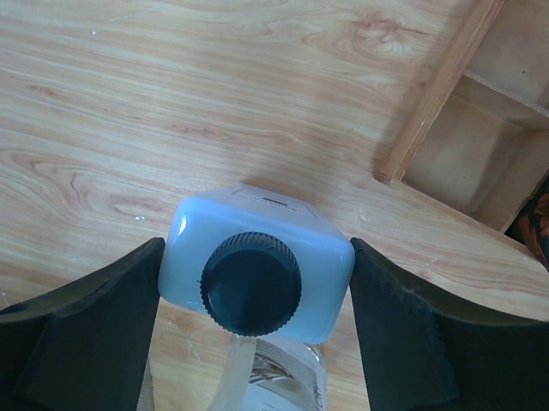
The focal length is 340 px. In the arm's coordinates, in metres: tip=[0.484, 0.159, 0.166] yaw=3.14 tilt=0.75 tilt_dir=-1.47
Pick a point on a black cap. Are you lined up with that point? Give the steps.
Black cap: at (250, 282)
Where the gripper would land if it went straight down: (257, 247)
Error right in the picture ≈ 0.003 m
Error up in the picture ≈ -0.002 m
Picture right, in the arm's axes = (cos(yaw), sin(yaw)) = (cos(3.14), sin(3.14)) = (-1.000, 0.002)
Picture up, in the arm's axes = (-sin(yaw), cos(yaw)) = (-0.002, -1.000)
Move = error right × picture right + error up × picture up = 0.003 × (-1.000, 0.002) + (-0.002) × (-0.002, -1.000) = (-0.003, 0.002) m
New position = tip + move = (0.484, 0.159) + (-0.003, 0.002) = (0.481, 0.161) m
Distance to move = √((-0.003)² + 0.002²) = 0.004 m
Lined up (within 0.02 m)? 0.004 < 0.02, so yes
